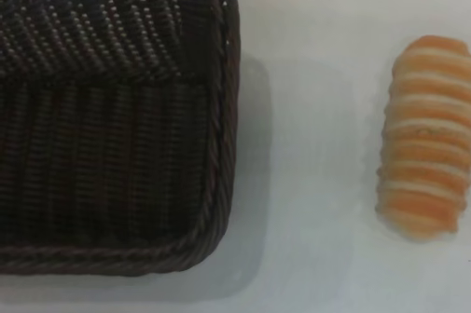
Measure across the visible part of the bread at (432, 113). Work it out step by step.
Actual size ≈ 14.4 cm
Edge pixels: (419, 239), (441, 38)
Size in pixels = √((441 − 419)² + (239 − 38)²) = 202 px
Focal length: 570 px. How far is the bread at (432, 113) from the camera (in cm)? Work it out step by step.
Distance from the camera = focal length × actual size / size in pixels = 570 × 14.4 / 202 = 40.6 cm
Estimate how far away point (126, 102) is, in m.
0.439
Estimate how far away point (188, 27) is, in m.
0.394
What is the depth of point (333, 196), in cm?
41.2
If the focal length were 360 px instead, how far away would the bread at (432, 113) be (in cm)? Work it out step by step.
Distance from the camera = focal length × actual size / size in pixels = 360 × 14.4 / 202 = 25.7 cm
